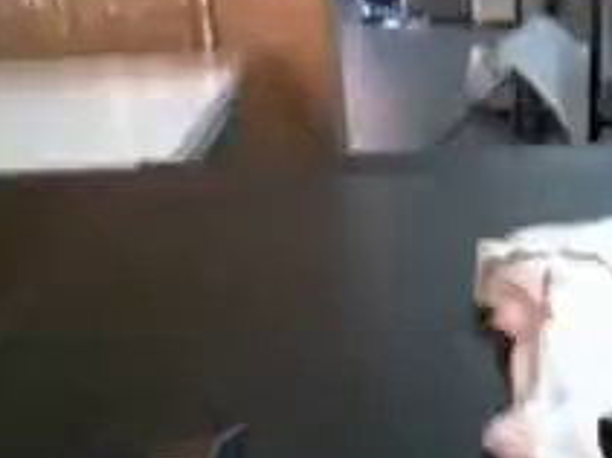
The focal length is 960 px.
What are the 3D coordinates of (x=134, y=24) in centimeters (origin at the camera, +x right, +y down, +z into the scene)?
(-26.1, -31.6, 150.1)

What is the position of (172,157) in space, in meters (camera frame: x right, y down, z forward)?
(-0.118, -0.064, 0.873)

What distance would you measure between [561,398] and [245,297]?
0.750 ft

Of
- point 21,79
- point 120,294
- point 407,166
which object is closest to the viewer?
point 120,294

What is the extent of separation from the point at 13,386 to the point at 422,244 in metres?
0.262

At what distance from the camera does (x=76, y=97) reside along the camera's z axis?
44.52 inches

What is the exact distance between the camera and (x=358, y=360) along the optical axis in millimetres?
478

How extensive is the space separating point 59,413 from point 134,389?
3.6 cm

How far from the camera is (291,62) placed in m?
1.294

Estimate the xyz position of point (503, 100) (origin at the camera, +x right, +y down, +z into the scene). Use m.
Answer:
(0.862, -0.560, 4.097)

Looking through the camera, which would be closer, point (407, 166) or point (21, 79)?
point (407, 166)

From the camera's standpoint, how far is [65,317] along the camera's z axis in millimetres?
556

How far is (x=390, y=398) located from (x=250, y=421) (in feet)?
0.211

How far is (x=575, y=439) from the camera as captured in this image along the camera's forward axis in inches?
14.06

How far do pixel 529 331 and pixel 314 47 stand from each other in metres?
0.848

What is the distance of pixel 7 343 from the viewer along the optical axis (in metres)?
0.531

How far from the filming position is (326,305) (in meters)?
0.542

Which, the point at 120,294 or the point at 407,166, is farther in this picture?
the point at 407,166

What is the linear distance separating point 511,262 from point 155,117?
59.5 cm

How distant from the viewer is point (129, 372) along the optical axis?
49.0 cm

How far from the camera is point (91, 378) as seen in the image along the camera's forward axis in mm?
487

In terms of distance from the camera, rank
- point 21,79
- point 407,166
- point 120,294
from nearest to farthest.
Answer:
point 120,294
point 407,166
point 21,79
